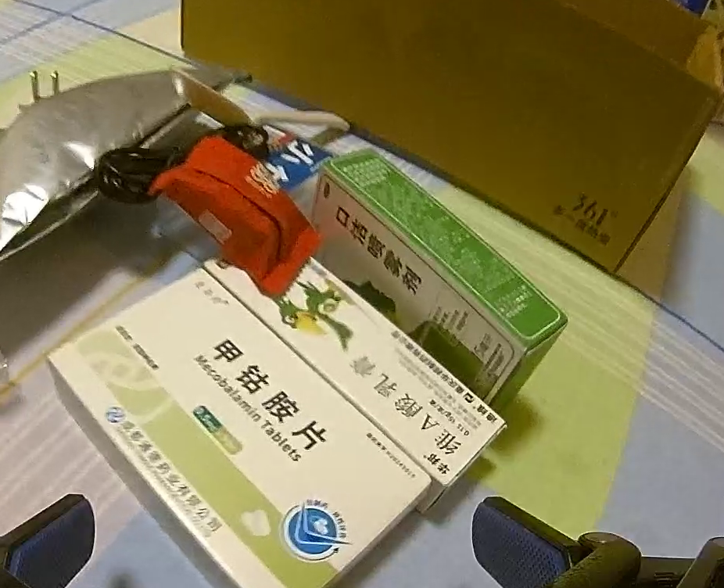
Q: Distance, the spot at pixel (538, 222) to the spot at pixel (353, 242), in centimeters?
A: Straight line: 14.2 cm.
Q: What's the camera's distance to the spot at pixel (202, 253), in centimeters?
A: 26.5 cm or so.
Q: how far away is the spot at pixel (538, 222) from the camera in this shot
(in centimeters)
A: Close to 33.3 cm.
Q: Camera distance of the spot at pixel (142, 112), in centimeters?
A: Its depth is about 25.2 cm.
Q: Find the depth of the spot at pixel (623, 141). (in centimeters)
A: It's roughly 27.4 cm from the lens.
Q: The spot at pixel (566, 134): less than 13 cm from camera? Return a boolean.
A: false
